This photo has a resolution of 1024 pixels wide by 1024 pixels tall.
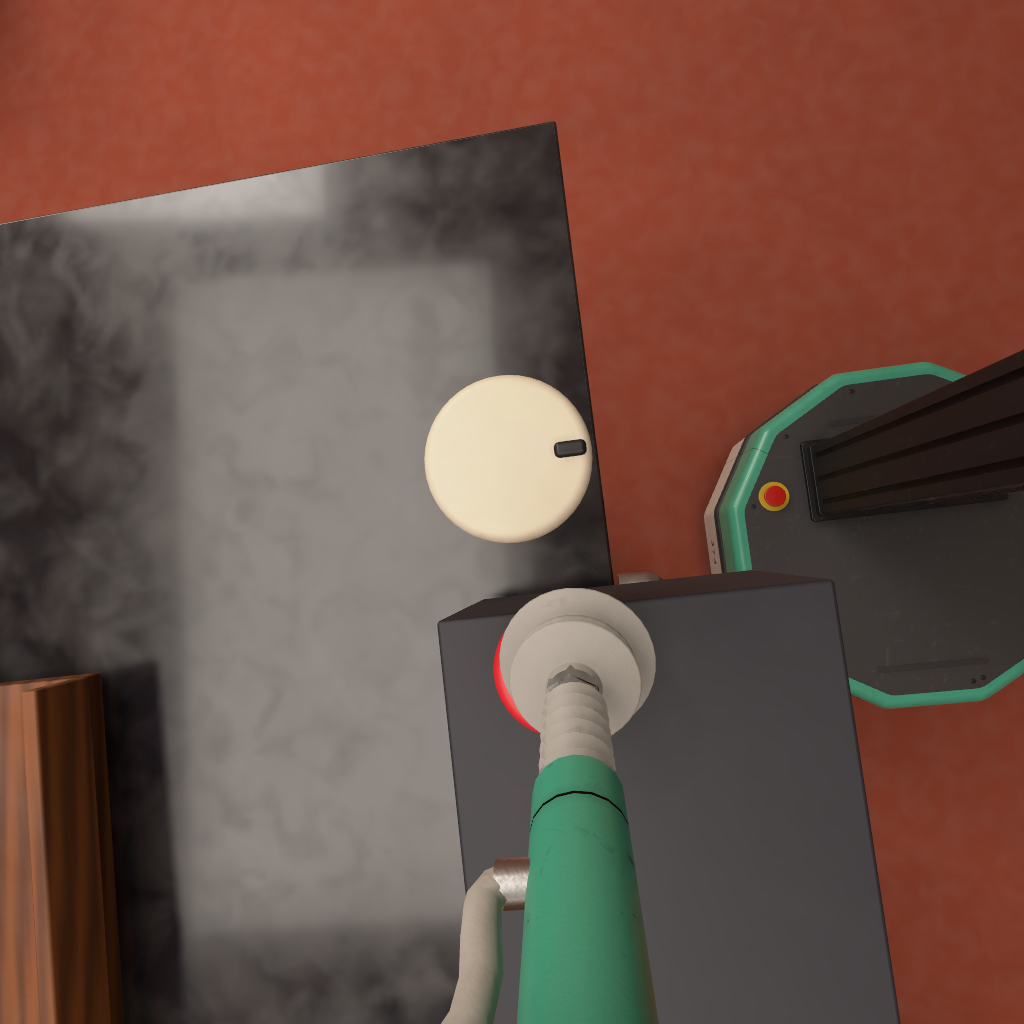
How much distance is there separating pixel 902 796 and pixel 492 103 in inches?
64.66

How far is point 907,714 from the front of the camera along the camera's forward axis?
1226 millimetres

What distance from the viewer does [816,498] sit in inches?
39.92

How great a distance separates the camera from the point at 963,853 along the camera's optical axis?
3.940 ft

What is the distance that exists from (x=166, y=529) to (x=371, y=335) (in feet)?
0.594

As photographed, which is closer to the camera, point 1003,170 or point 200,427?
point 200,427

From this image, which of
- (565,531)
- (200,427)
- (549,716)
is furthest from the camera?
(200,427)

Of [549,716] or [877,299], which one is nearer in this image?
[549,716]

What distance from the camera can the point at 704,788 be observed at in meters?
0.250

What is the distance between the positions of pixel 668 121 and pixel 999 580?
3.548ft

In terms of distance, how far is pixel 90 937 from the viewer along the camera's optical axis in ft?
1.216

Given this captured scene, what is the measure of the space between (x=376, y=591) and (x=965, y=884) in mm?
1392

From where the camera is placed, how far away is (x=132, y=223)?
0.426 m

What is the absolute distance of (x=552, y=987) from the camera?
0.078 m

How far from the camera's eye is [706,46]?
1.347 metres

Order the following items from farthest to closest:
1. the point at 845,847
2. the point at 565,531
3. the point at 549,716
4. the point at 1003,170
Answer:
1. the point at 1003,170
2. the point at 565,531
3. the point at 845,847
4. the point at 549,716

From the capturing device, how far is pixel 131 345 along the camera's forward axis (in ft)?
1.380

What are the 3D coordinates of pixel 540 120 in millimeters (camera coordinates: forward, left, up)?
(1377, -61, 843)

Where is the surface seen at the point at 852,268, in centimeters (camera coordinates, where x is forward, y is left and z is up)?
(128.7, -68.5, 49.0)

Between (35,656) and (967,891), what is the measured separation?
5.018 feet

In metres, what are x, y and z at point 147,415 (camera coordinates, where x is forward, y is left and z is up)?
(0.416, 0.237, 0.063)

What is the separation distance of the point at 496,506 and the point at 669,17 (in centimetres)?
157.3

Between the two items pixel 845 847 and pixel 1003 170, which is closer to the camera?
pixel 845 847
